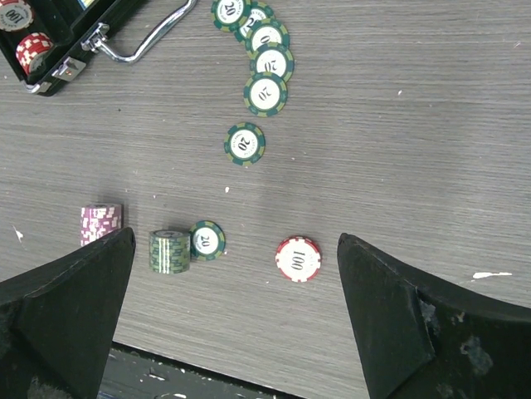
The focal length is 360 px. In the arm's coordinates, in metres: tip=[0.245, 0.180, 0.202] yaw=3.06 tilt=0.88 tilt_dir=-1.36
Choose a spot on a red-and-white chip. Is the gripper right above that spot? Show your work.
Red-and-white chip: pixel (298, 258)
Going straight down, the gripper lands at: (304, 209)
Offset right in the picture ≈ -0.003 m
Offset up in the picture ≈ -0.043 m
Picture right, in the arm's axes = (cos(yaw), sin(yaw)) = (cos(3.06), sin(3.06)) = (-0.997, 0.082)
Picture up, in the arm's axes = (-sin(yaw), cos(yaw)) = (-0.082, -0.997)
Move = offset right * picture right + offset up * picture up = -0.003 * (-0.997, 0.082) + (-0.043) * (-0.082, -0.997) = (0.007, 0.043) m
Goal = tip + move = (0.245, 0.180) + (0.007, 0.043) = (0.252, 0.223) m
Length of the move = sqrt(0.007^2 + 0.043^2) = 0.044 m
Lined up (within 0.02 m)? 0.044 >= 0.02, so no
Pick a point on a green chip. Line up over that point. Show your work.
Green chip: pixel (265, 87)
Going straight down, the gripper lands at: (304, 209)
Offset right in the picture ≈ -0.034 m
Offset up in the picture ≈ 0.111 m
Picture right, in the arm's axes = (cos(yaw), sin(yaw)) = (cos(3.06), sin(3.06)) = (-0.997, 0.082)
Picture up, in the arm's axes = (-sin(yaw), cos(yaw)) = (-0.082, -0.997)
Move = offset right * picture right + offset up * picture up = -0.034 * (-0.997, 0.082) + 0.111 * (-0.082, -0.997) = (0.025, -0.113) m
Goal = tip + move = (0.245, 0.180) + (0.025, -0.113) = (0.270, 0.067) m
Length of the move = sqrt(0.025^2 + (-0.113)^2) = 0.116 m
Lined up before moving (within 0.02 m)? 0.116 >= 0.02, so no
